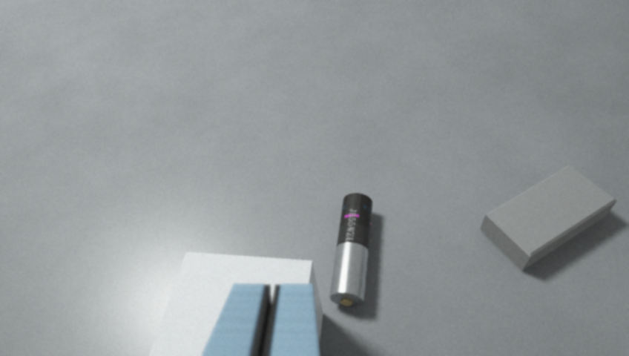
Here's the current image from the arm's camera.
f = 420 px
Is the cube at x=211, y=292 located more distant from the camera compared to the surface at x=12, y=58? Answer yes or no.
no
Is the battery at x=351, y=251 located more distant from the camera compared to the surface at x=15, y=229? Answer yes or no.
no
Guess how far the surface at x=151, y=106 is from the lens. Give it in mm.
Looks like 276 mm.
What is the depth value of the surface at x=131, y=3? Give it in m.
I'd estimate 0.370 m.
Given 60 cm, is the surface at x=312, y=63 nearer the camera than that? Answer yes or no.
yes
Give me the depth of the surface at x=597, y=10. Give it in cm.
Close to 29.4 cm.
